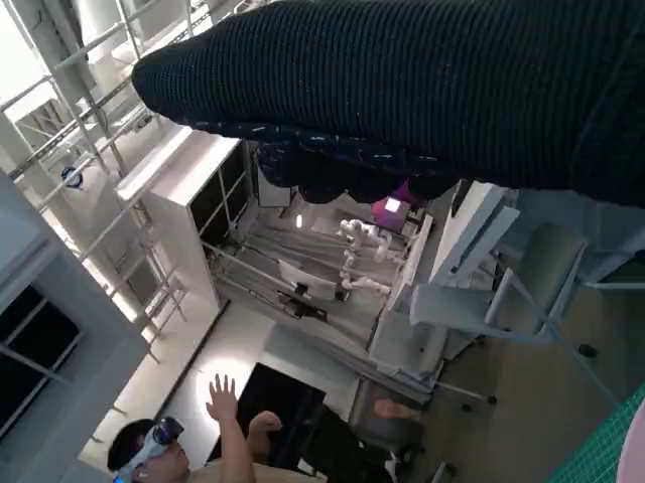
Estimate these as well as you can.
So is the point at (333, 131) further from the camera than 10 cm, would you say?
No.
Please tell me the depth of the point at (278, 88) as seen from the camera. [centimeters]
Looks like 7.5 cm.
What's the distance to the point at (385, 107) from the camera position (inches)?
About 2.7 in from the camera.
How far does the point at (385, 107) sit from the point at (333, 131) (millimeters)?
roughly 11 mm
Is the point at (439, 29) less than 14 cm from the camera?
Yes.
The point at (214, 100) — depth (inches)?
Roughly 3.2 in.
